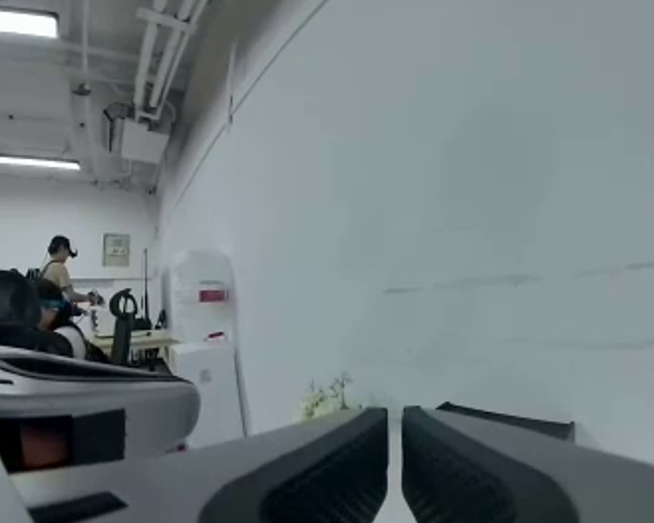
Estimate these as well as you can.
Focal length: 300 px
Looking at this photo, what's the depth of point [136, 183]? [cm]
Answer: 457.5 cm.
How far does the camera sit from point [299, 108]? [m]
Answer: Maybe 0.998 m.
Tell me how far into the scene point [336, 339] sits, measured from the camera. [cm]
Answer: It's 78.2 cm away.
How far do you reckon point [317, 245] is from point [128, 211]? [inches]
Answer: Around 196.3 in.
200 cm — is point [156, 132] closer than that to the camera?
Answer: no
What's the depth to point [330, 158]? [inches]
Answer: Roughly 32.5 in from the viewpoint.
